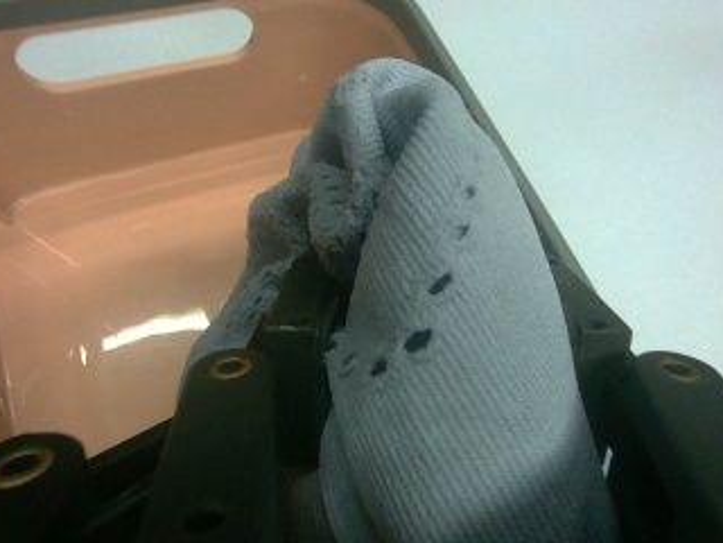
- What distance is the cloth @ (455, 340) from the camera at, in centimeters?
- Roughly 7 centimeters from the viewpoint.
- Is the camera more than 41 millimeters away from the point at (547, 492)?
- yes
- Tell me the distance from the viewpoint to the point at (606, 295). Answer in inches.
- Looks like 10 inches.
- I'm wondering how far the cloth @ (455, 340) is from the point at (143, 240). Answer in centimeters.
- Roughly 19 centimeters.
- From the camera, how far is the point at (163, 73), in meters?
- Somewhere near 0.20 meters.
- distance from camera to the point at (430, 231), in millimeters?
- It's roughly 72 millimeters from the lens.
